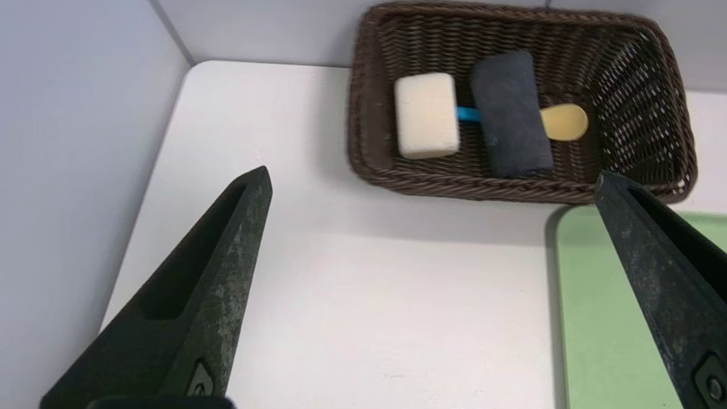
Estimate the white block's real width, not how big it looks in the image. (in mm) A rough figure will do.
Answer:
Close to 64 millimeters.
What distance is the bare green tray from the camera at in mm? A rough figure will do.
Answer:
Its depth is about 404 millimeters.
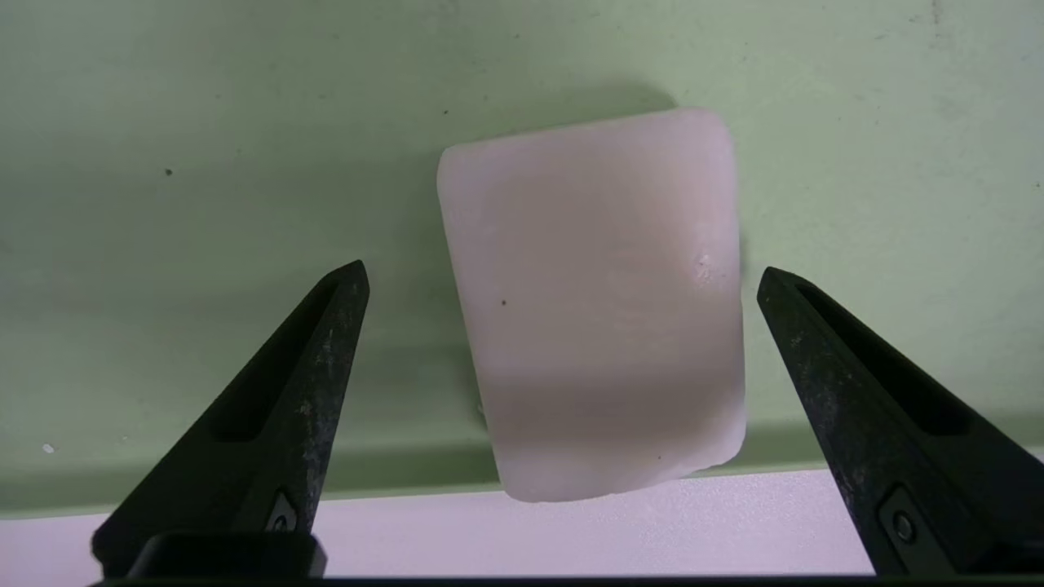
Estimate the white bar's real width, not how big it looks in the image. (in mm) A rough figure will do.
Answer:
Close to 58 millimeters.
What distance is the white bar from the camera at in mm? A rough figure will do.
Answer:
Its depth is about 108 millimeters.
